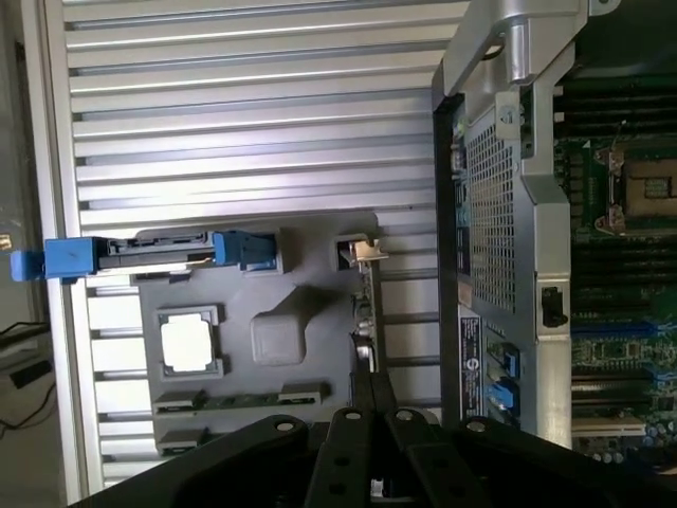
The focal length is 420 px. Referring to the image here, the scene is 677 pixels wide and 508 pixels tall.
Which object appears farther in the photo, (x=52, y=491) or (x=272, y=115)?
(x=52, y=491)

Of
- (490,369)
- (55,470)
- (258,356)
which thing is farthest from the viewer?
(55,470)

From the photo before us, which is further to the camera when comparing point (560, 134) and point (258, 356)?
point (560, 134)

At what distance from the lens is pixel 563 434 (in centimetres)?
20.1

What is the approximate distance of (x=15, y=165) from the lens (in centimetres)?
111.5

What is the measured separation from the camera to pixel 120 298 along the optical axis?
0.38 meters

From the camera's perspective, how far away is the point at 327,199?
37.3 centimetres

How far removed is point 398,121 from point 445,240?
11.4 centimetres

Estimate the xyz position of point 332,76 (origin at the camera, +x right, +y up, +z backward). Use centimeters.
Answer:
(-0.5, 16.2, -36.8)

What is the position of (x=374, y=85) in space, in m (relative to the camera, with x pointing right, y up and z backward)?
(0.033, 0.153, -0.366)

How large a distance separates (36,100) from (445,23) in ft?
1.23

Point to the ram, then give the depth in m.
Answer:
(239, 401), 0.362 m

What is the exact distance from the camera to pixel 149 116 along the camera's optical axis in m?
0.38

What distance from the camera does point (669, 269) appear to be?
34.1 cm

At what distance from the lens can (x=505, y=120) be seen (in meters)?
0.21

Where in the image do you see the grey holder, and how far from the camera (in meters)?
(280, 340), 0.232 meters

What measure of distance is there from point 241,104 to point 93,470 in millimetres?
372

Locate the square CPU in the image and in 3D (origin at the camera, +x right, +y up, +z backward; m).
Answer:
(190, 344), at (-0.128, -0.075, -0.362)

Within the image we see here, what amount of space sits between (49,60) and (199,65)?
14.2 cm

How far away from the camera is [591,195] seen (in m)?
0.34
